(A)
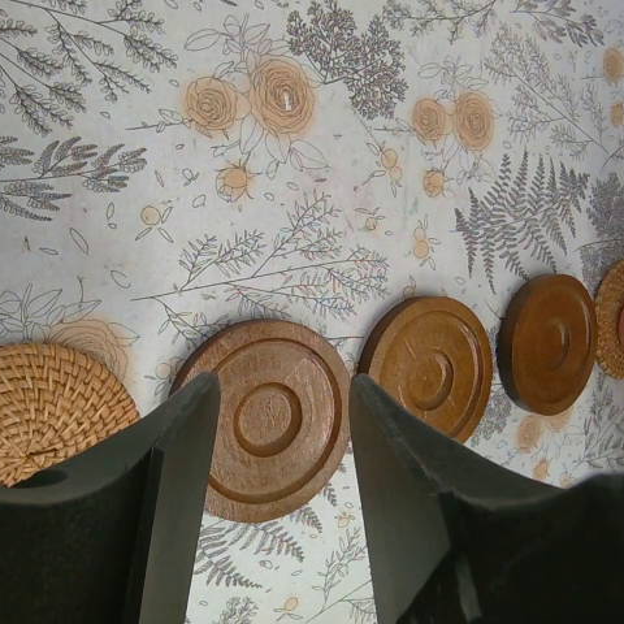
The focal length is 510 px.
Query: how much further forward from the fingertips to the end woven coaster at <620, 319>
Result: 19.3 centimetres
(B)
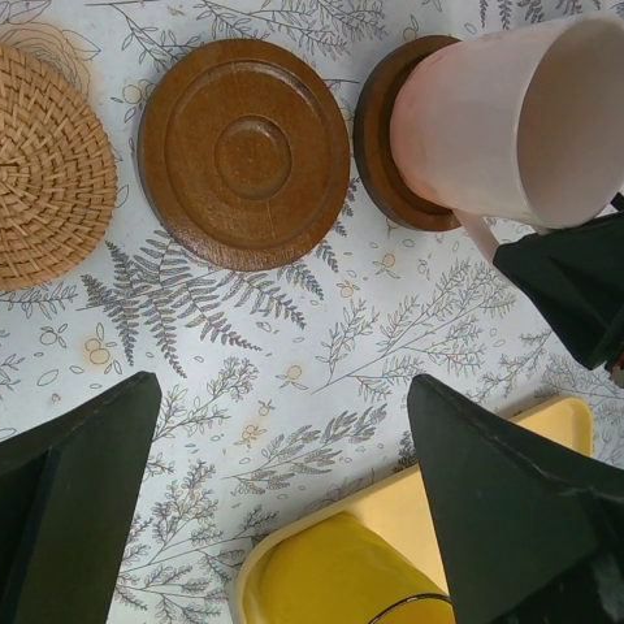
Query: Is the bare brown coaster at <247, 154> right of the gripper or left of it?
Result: Left
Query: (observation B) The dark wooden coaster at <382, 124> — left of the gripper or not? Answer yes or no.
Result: No
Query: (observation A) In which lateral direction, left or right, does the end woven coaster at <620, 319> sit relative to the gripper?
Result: Right
